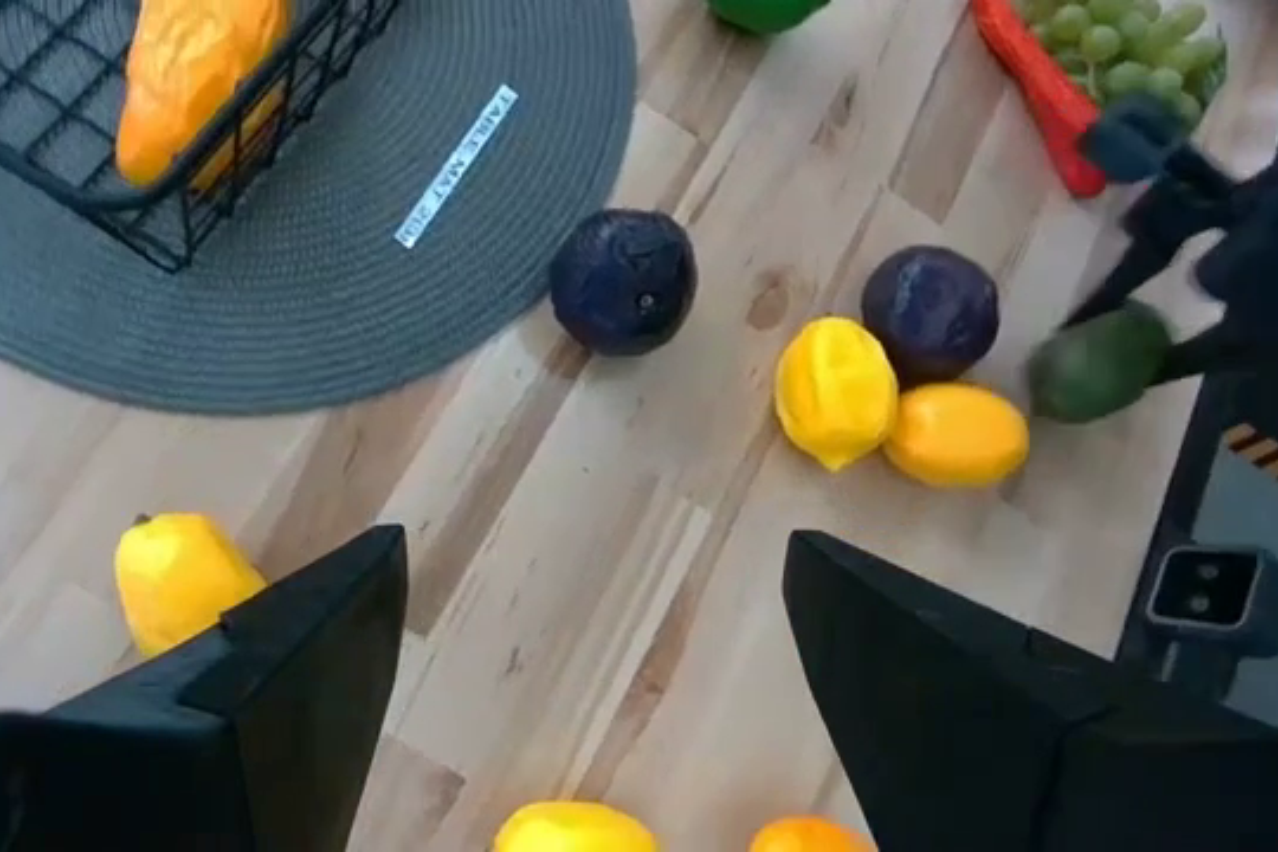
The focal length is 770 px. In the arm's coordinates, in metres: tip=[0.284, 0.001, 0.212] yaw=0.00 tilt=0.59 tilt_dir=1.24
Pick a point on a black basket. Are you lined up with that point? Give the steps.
Black basket: pixel (3, 67)
Where the gripper would land: (453, 585)
Offset right in the image ≈ -0.194 m
Offset up in the image ≈ 0.210 m
Image right, in the arm's axes = (cos(yaw), sin(yaw)) = (cos(0.00), sin(0.00)) = (1.000, 0.000)
Image up, in the arm's axes = (-sin(yaw), cos(yaw)) = (0.000, 1.000)
Move = offset right × image right + offset up × image up = -0.194 × (1.000, 0.000) + 0.210 × (0.000, 1.000) = (-0.194, 0.210) m
Target = tip + move = (0.284, 0.001) + (-0.194, 0.210) = (0.090, 0.211) m
Distance to move = √((-0.194)² + 0.210²) = 0.286 m
Lined up (within 0.02 m)? 0.286 ≥ 0.02, so no
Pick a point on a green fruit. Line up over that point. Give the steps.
Green fruit: pixel (1092, 370)
Where the gripper would land: (453, 585)
Offset right in the image ≈ 0.292 m
Offset up in the image ≈ 0.099 m
Image right, in the arm's axes = (cos(yaw), sin(yaw)) = (cos(0.00), sin(0.00)) = (1.000, 0.000)
Image up, in the arm's axes = (-sin(yaw), cos(yaw)) = (0.000, 1.000)
Move = offset right × image right + offset up × image up = 0.292 × (1.000, 0.000) + 0.099 × (0.000, 1.000) = (0.292, 0.099) m
Target = tip + move = (0.284, 0.001) + (0.292, 0.099) = (0.576, 0.100) m
Distance to move = √(0.292² + 0.099²) = 0.308 m
Lined up already (within 0.02 m)? 0.308 ≥ 0.02, so no
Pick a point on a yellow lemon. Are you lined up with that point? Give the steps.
Yellow lemon: pixel (834, 377)
Where the gripper would land: (453, 585)
Offset right in the image ≈ 0.163 m
Offset up in the image ≈ 0.091 m
Image right, in the arm's axes = (cos(yaw), sin(yaw)) = (cos(0.00), sin(0.00)) = (1.000, 0.000)
Image up, in the arm's axes = (-sin(yaw), cos(yaw)) = (0.000, 1.000)
Move = offset right × image right + offset up × image up = 0.163 × (1.000, 0.000) + 0.091 × (0.000, 1.000) = (0.163, 0.091) m
Target = tip + move = (0.284, 0.001) + (0.163, 0.091) = (0.447, 0.092) m
Distance to move = √(0.163² + 0.091²) = 0.187 m
Lined up (within 0.02 m)? 0.187 ≥ 0.02, so no
